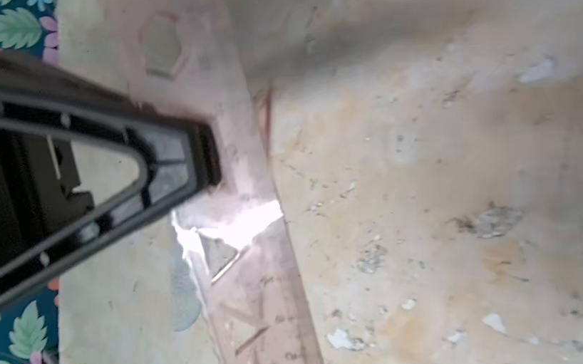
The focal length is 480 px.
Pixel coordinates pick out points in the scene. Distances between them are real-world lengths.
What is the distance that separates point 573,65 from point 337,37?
3.88 inches

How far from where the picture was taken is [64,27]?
0.575 m

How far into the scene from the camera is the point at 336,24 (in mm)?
223

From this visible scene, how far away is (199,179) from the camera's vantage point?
94 mm

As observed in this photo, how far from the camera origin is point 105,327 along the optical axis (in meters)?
0.449

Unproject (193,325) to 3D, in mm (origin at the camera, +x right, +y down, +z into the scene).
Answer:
(-67, 91, 313)

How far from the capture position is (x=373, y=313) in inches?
7.80

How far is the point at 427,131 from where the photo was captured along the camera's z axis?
0.185m

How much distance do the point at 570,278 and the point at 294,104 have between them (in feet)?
0.458

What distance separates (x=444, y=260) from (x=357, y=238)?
41 mm

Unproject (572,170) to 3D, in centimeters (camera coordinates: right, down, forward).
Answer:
(8.1, -0.2, 14.8)

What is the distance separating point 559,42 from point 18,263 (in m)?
0.159

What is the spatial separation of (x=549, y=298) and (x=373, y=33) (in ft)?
0.378

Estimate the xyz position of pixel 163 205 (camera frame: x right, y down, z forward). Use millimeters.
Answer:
(-26, 5, 95)

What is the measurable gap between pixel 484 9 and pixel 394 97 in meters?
0.041

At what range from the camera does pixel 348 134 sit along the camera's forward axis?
0.700ft

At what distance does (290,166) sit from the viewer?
241mm

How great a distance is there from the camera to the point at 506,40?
0.540 ft
